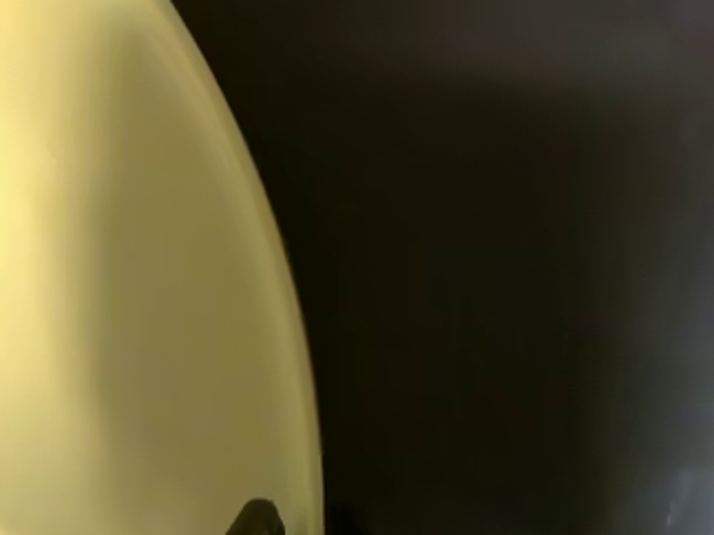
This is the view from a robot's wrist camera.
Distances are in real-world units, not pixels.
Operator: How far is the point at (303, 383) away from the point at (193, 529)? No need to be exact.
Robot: About 3 centimetres
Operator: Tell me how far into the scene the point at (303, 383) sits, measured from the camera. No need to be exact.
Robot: About 10 centimetres
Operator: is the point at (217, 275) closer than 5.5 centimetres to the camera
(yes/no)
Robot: No
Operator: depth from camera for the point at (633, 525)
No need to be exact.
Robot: About 9 centimetres
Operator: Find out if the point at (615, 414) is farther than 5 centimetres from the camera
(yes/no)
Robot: Yes
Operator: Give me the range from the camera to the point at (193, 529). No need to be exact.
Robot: About 10 centimetres
